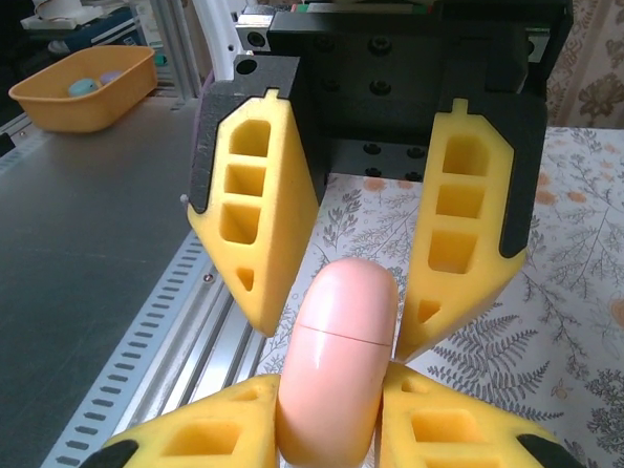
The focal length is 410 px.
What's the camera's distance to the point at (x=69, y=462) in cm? The depth of the point at (x=69, y=462) is 29.7 centimeters.
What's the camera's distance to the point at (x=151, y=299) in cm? The depth of the point at (x=151, y=299) is 40.8 centimeters.
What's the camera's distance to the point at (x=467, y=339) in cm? The depth of the point at (x=467, y=339) is 35.0 centimeters.
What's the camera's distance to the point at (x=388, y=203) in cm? The depth of the point at (x=388, y=203) is 49.7 centimeters.
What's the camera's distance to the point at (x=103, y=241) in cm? The depth of the point at (x=103, y=241) is 47.9 centimeters.
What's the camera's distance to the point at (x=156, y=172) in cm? The depth of the point at (x=156, y=172) is 58.1 centimeters.
